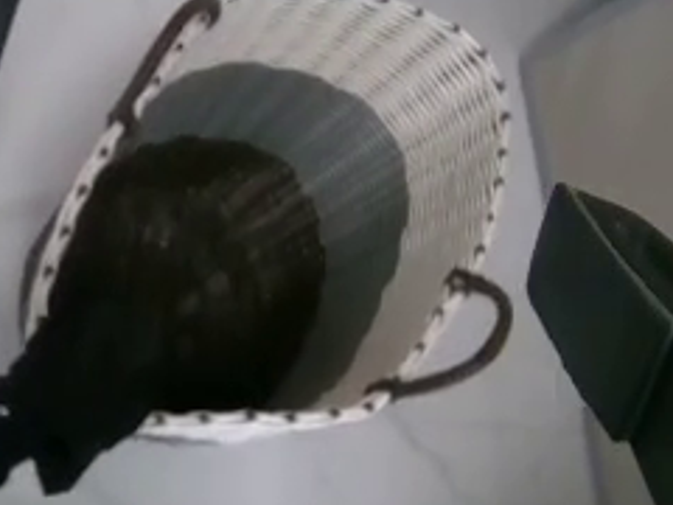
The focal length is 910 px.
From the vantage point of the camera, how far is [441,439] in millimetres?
1282

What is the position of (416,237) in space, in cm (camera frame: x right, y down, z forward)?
(7.5, -1.6, 94.9)

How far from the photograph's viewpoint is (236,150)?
1.09 metres

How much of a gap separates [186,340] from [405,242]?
321mm

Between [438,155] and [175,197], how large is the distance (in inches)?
14.23

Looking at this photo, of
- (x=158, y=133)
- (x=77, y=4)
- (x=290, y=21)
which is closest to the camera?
(x=290, y=21)

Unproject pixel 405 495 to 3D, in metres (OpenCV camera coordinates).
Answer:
(0.083, 0.315, 1.233)

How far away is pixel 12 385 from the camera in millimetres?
611

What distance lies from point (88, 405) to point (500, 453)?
822 mm

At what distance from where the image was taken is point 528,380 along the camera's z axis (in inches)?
54.36

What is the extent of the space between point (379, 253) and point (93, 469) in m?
0.41

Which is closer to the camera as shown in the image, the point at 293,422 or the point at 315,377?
the point at 293,422

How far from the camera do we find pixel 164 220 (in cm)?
114.7

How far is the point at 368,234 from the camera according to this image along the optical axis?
1.03 m

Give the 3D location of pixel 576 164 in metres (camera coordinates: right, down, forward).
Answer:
(0.347, -0.133, 1.467)

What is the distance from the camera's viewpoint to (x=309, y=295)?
1.09 meters

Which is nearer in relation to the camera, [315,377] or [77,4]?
[315,377]

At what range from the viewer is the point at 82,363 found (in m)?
0.62

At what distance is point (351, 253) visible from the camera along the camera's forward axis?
104.5 cm

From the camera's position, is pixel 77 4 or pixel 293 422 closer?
pixel 293 422

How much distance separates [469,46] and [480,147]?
0.10m

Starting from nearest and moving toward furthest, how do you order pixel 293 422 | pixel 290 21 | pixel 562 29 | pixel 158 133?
1. pixel 293 422
2. pixel 290 21
3. pixel 158 133
4. pixel 562 29

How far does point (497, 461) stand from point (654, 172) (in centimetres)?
45.1
